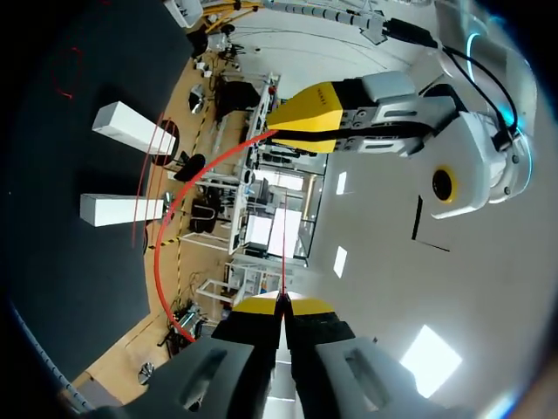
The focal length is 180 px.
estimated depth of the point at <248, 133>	1.94 m
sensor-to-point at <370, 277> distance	2.35 m
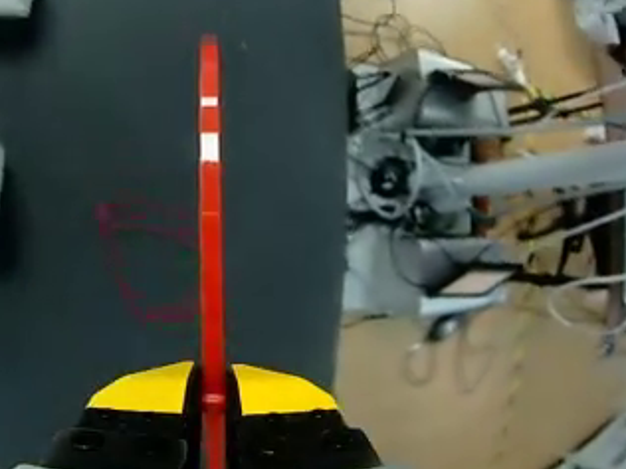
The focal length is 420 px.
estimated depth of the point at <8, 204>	0.34 m
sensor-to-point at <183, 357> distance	0.43 m
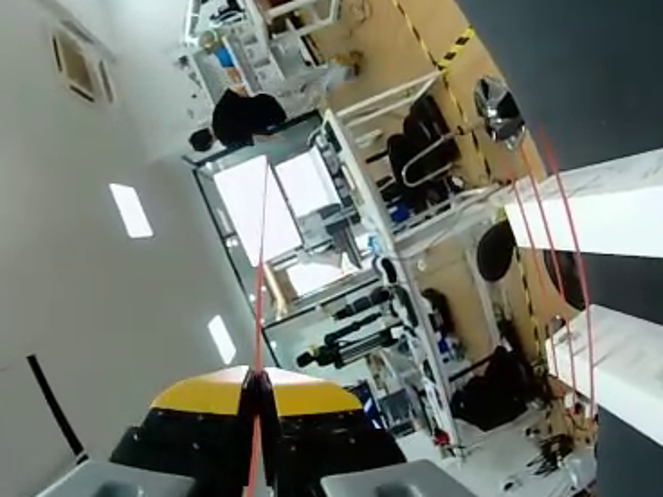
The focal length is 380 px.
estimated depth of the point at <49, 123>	2.29 m
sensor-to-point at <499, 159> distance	1.89 m
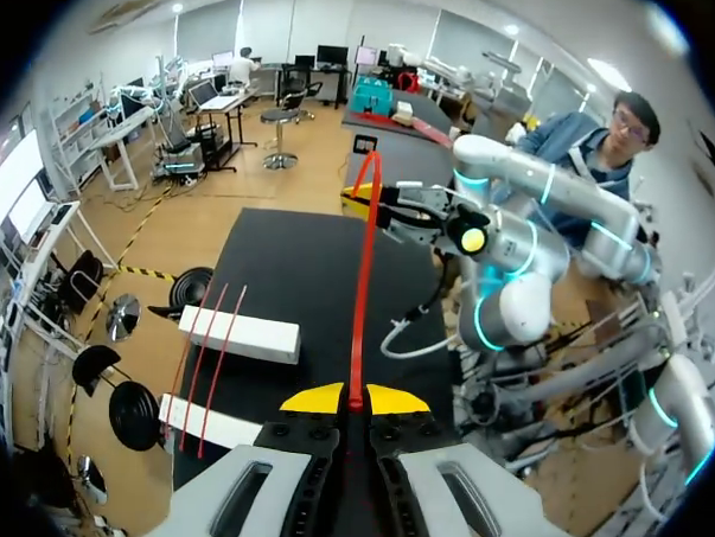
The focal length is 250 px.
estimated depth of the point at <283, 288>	0.67 m
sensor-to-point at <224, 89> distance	1.85 m
